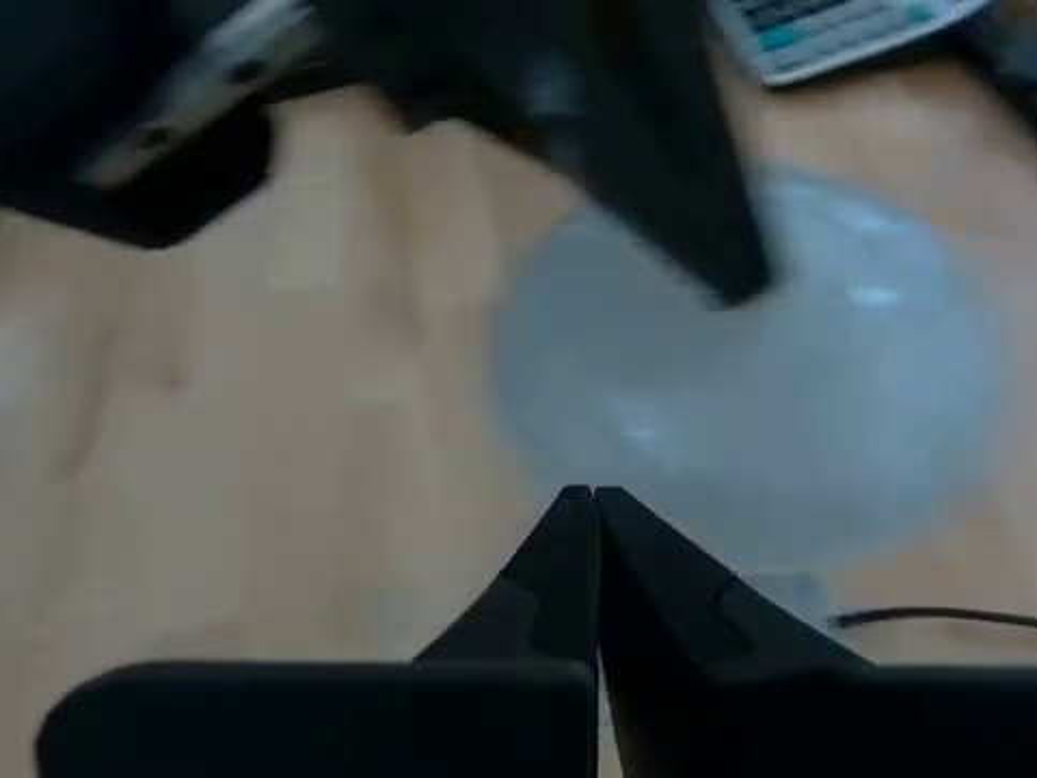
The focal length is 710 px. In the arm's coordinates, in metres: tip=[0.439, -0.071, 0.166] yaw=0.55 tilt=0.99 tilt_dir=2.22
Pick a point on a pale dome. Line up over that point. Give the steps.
Pale dome: pixel (774, 390)
Going straight down, the gripper lands at: (628, 726)
Offset right in the image ≈ 0.076 m
Offset up in the image ≈ 0.134 m
Image right, in the arm's axes = (cos(yaw), sin(yaw)) = (cos(0.55), sin(0.55)) = (0.853, 0.523)
Image up, in the arm's axes = (-sin(yaw), cos(yaw)) = (-0.523, 0.853)
Move = offset right · image right + offset up · image up = 0.076 · (0.853, 0.523) + 0.134 · (-0.523, 0.853) = (-0.005, 0.154) m
Target = tip + move = (0.439, -0.071) + (-0.005, 0.154) = (0.434, 0.083) m
Length of the move = √((-0.005)² + 0.154²) = 0.154 m
Lined up before the move (within 0.02 m)? 0.154 ≥ 0.02, so no
